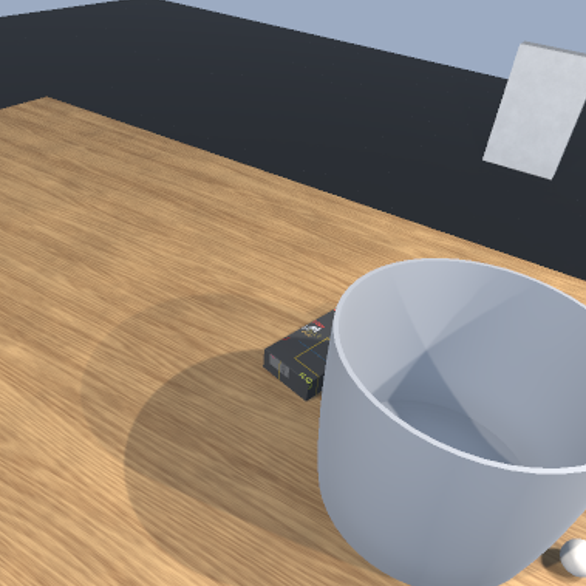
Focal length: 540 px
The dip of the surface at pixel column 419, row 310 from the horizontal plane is 89 deg.
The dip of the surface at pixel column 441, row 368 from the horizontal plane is 85 deg.
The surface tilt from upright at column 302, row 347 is 90 deg.
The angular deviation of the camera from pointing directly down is 54 deg.
